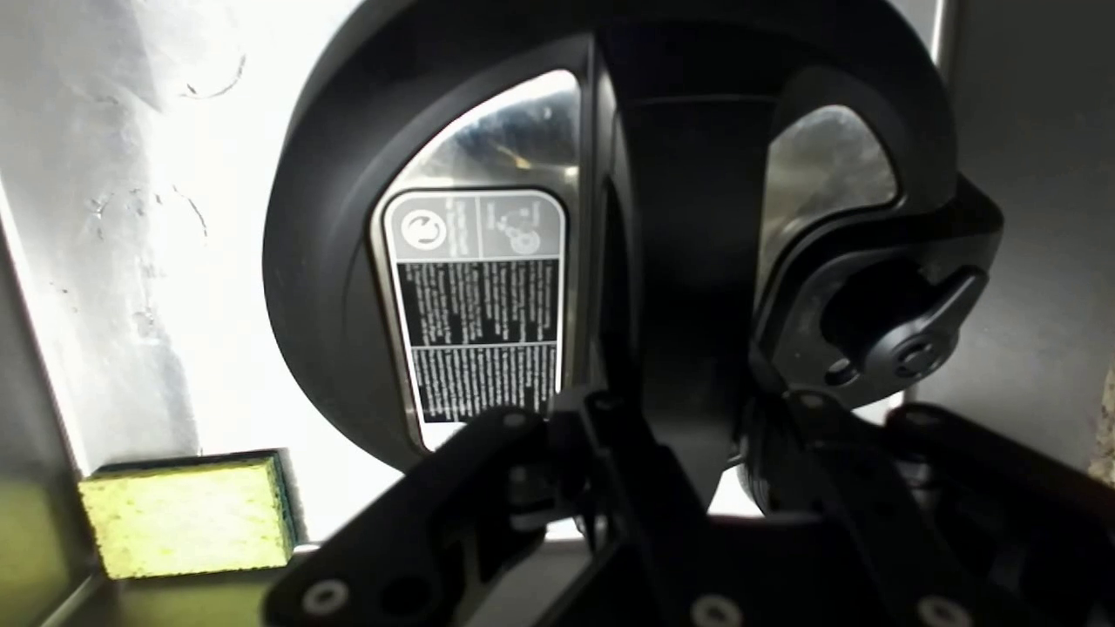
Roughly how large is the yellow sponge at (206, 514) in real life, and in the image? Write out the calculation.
Actual size ≈ 12.1 cm
Edge pixels: (92, 524), (287, 508)
Apparent size = √((287 - 92)² + (524 - 508)²) = 196 px
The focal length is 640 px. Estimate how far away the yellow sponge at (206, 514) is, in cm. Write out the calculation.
Distance = focal length × actual size / apparent size = 640 × 12.1 / 196 = 39.5 cm
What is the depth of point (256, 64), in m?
0.34
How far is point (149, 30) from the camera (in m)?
0.34
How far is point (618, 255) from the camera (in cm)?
14.0
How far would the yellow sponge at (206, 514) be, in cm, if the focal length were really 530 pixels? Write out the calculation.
Distance = focal length × actual size / apparent size = 530 × 12.1 / 196 = 32.7 cm
